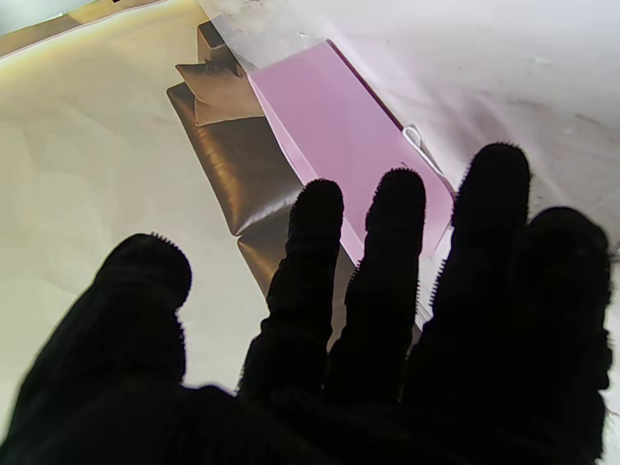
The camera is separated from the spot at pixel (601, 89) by 8.8 cm.
